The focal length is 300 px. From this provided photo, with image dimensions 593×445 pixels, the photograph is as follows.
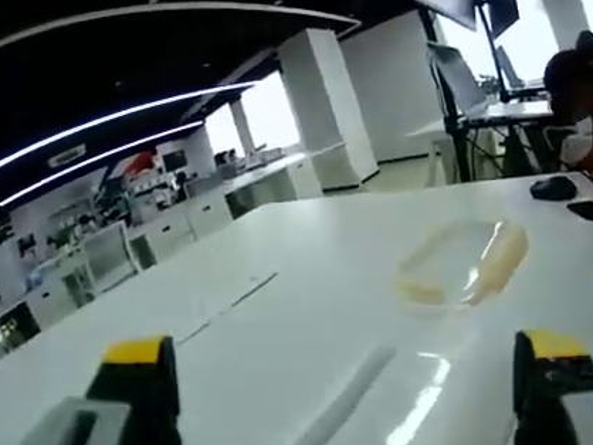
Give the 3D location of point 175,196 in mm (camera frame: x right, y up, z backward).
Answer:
(-2221, 441, -5121)

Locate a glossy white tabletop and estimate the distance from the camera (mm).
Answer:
[308,330], 374 mm

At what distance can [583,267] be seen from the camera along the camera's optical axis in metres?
0.232

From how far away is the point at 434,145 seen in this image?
204.2 centimetres

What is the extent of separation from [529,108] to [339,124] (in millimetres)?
3700

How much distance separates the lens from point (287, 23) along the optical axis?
3.603 metres

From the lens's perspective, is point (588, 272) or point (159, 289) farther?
point (159, 289)

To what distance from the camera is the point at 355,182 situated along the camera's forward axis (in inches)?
169.81

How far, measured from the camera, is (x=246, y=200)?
3.722 meters

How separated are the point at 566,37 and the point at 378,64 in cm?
328.2

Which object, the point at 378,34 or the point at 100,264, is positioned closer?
the point at 100,264

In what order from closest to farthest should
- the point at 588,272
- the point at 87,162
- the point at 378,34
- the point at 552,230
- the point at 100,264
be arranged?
1. the point at 588,272
2. the point at 552,230
3. the point at 100,264
4. the point at 378,34
5. the point at 87,162

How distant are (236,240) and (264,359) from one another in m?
0.610

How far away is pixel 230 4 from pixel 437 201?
3.020 meters

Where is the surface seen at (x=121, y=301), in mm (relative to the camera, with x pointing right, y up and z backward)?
(-518, -233, -744)

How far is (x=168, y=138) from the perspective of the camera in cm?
577.6

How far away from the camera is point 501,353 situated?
209 mm

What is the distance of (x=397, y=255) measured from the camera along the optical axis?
0.474 meters
